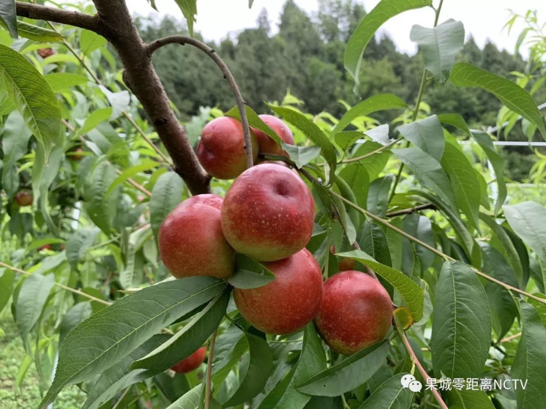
### What is the distance between the camera and the point at (195, 165)? In cm, please. Return JSON.
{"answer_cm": 61.6}

### What is the distance between the camera and the cluster of nectarines? In cm, please. Return JSON.
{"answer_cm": 44.2}

### What is the distance between the camera and the red nectarine near (267, 212)? In cm, please. Return JSON.
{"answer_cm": 44.5}

### What is the distance between the camera and the point at (236, 148)? In cm, please. Return JSON.
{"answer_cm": 57.7}

### What is the distance between the camera and the green leaf near (459, 323)? In cm, please. Return JSON.
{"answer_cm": 48.1}

### What is the distance between the camera and the point at (293, 268)? In cm, please. Return JSON.
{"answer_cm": 46.3}

